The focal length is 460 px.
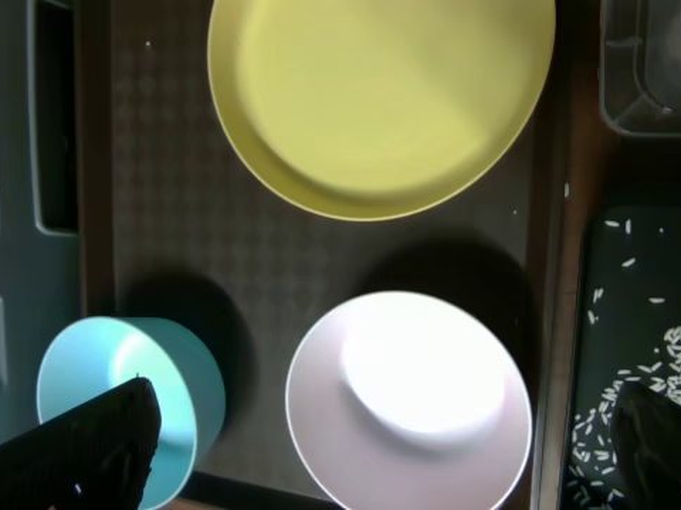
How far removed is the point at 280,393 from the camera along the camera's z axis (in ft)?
0.962

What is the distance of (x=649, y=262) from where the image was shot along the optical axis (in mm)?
213

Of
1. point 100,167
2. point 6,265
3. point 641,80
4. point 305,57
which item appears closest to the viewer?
point 641,80

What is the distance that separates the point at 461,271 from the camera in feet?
0.806

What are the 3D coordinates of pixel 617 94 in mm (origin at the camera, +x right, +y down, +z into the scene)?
(134, -78, 211)

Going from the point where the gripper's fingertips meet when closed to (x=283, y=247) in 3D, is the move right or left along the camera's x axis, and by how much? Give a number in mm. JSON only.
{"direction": "left", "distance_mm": 42}

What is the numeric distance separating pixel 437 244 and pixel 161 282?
0.188 m

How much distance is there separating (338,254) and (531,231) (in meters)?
0.108

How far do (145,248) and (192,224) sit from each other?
0.042 m

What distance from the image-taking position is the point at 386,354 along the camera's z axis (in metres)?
0.263

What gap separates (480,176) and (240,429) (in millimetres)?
220

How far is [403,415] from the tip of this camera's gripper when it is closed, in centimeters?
18.1

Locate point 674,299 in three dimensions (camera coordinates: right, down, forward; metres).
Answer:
(0.163, 0.022, 0.210)

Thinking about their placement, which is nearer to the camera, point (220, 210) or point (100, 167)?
point (220, 210)

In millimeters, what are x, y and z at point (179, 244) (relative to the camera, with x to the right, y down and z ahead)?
(-104, -7, 310)

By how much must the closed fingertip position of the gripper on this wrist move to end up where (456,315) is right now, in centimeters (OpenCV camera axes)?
(4.9, -0.5, 12.7)

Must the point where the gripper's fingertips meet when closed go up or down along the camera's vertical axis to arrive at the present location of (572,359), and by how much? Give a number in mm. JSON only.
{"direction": "down", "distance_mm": 20}

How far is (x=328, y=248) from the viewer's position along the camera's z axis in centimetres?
27.3

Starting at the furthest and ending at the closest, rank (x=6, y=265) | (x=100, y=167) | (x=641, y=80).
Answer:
(x=100, y=167) → (x=6, y=265) → (x=641, y=80)

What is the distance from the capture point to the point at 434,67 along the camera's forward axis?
239 mm

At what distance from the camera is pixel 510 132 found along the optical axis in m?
0.220

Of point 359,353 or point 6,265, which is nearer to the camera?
point 359,353

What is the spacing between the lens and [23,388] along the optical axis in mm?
308

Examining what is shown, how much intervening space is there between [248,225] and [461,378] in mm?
155

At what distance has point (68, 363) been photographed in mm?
307

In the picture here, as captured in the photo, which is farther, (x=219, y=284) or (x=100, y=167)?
(x=100, y=167)

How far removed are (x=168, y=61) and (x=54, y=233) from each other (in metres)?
0.135
